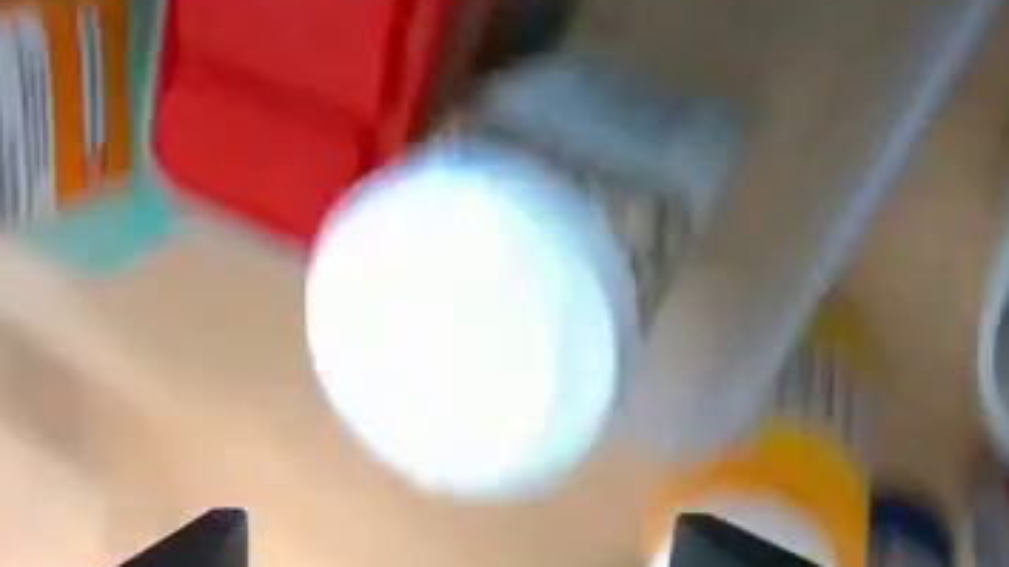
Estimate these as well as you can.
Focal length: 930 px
[INFO] the round white cap located at 466,286 width: 0.044 m.
